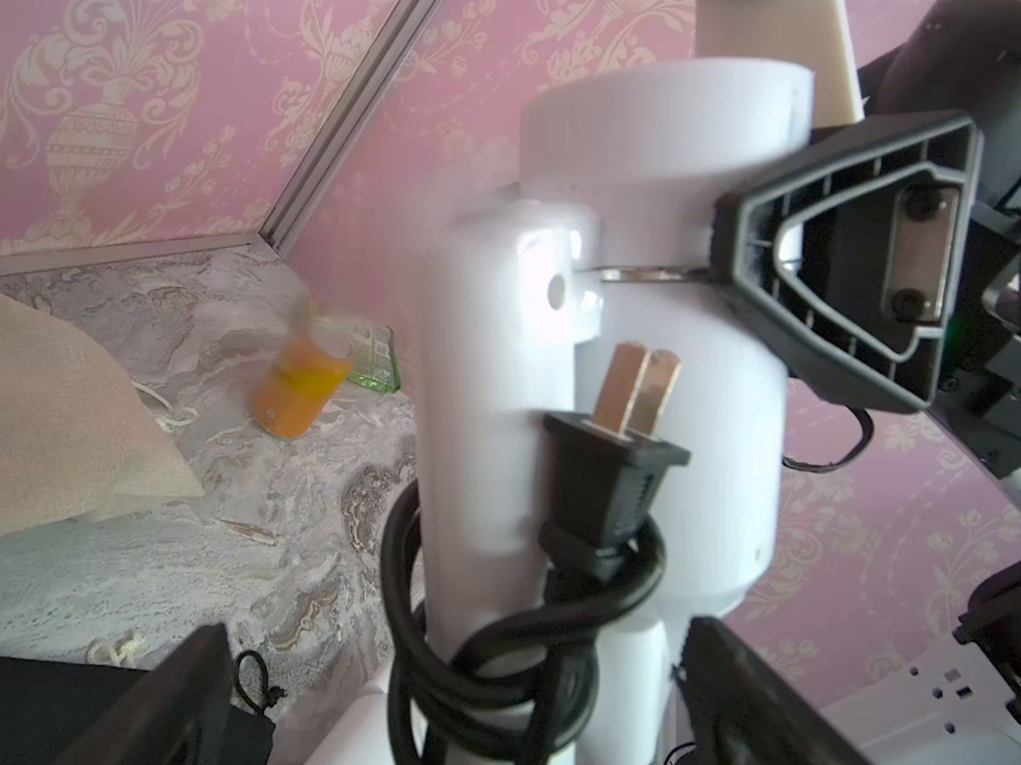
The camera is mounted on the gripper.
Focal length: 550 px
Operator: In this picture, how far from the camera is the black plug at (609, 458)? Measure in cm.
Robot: Seen from the camera, the black plug at (609, 458) lies at a depth of 8.8 centimeters.
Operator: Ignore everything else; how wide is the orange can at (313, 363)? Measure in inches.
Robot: The real width of the orange can at (313, 363) is roughly 2.4 inches.
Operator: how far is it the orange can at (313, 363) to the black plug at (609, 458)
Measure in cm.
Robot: The 3D distance between the orange can at (313, 363) and the black plug at (609, 458) comes to 45.0 centimeters.
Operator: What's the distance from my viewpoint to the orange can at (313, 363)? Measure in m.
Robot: Relative to the camera, the orange can at (313, 363) sits at a depth of 0.508 meters.
